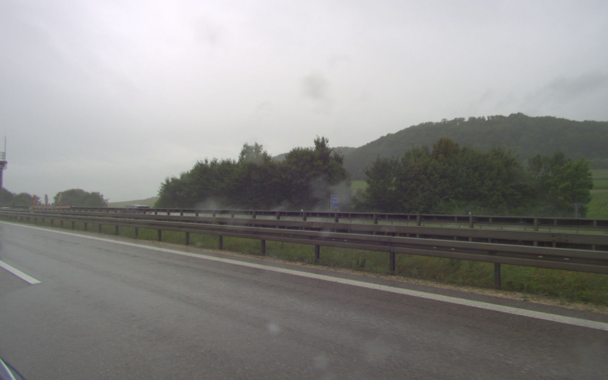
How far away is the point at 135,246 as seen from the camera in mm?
12341

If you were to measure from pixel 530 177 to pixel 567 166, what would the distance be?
29.8ft

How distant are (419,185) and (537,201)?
1516 cm

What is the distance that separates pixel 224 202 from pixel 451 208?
122ft

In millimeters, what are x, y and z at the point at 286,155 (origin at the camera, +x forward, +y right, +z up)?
(61391, -2955, 5482)

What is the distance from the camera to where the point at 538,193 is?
51122mm

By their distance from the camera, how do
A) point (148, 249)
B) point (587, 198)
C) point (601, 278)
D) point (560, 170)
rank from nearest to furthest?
point (601, 278) < point (148, 249) < point (587, 198) < point (560, 170)

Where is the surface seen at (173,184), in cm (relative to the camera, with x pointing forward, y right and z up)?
(7213, -2543, 108)

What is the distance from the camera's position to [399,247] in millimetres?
7106

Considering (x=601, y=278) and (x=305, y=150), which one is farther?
(x=305, y=150)

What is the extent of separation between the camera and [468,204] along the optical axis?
1941 inches

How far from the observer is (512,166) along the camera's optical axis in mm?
52271

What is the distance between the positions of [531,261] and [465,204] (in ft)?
151

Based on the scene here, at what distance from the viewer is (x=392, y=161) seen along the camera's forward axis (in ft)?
175

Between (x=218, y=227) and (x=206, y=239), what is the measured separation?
599mm

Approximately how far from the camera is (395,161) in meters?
53.6

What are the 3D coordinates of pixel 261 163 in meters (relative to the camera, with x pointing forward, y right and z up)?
(60.04, -6.90, 4.11)

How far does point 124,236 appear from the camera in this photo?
54.7ft

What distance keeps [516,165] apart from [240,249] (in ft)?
169

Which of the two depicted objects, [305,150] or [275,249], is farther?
[305,150]

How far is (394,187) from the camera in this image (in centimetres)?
5436

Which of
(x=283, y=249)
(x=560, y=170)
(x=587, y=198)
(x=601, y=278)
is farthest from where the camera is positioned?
(x=560, y=170)

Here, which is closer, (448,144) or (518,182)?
(518,182)
